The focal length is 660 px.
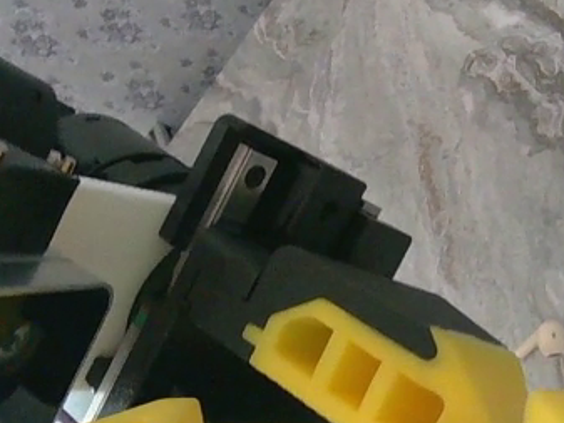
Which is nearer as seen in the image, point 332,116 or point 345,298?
point 345,298

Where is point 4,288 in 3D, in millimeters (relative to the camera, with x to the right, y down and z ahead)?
(-42, 12, 106)

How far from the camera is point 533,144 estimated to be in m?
0.370

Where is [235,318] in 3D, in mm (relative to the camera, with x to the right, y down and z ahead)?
(-9, 22, 139)

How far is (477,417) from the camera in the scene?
0.378 ft

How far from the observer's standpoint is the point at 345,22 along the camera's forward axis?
56.3 cm

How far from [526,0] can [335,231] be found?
31.1cm

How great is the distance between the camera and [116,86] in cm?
74.8

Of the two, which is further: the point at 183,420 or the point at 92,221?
the point at 92,221

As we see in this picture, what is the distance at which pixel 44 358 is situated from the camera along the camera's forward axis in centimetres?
12.4

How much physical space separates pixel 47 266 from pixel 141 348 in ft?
0.135

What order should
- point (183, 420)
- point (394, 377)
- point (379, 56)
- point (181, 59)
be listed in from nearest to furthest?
point (183, 420), point (394, 377), point (379, 56), point (181, 59)

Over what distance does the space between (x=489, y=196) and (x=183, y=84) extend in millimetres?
477

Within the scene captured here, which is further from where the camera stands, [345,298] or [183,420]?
[345,298]

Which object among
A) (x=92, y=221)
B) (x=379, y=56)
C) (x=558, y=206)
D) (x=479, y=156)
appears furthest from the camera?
(x=379, y=56)

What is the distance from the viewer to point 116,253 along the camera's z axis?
0.155 metres

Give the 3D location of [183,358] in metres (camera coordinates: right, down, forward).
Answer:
(-0.022, 0.033, 0.155)

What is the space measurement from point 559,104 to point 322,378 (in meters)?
0.297

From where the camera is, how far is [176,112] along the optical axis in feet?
2.593

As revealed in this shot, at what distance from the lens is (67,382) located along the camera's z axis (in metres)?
0.133

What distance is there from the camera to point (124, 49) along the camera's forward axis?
0.726 metres

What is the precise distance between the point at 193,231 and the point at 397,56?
1.218ft

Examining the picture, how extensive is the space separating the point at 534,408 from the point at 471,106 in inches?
14.06
